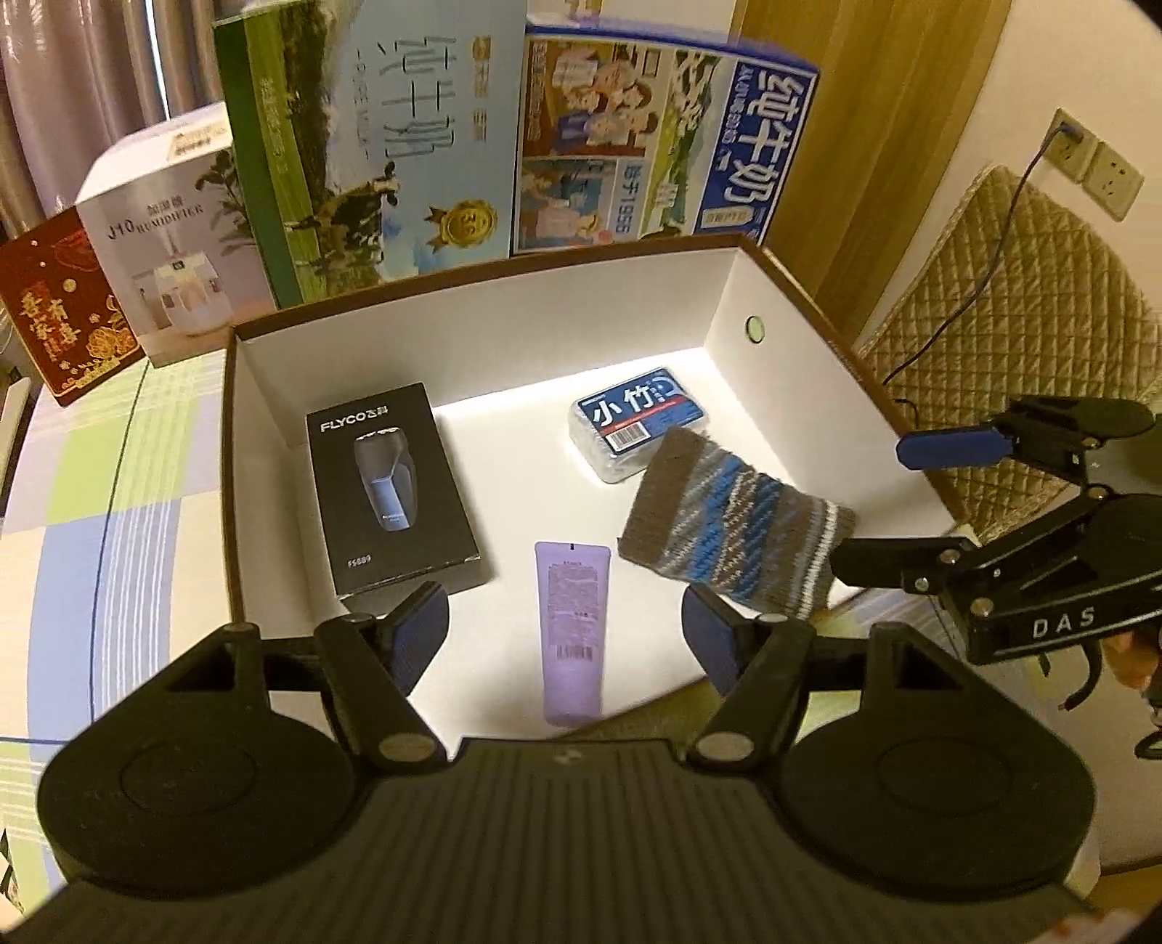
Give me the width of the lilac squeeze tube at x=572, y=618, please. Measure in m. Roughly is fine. 0.04
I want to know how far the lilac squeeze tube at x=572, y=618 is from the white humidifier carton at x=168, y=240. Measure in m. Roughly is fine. 0.39
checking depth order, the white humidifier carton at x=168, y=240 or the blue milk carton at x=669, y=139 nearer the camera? white humidifier carton
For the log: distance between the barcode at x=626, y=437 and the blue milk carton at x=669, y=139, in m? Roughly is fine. 0.29
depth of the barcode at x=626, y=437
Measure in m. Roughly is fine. 0.34
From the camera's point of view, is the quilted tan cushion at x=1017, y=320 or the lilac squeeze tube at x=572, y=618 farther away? quilted tan cushion
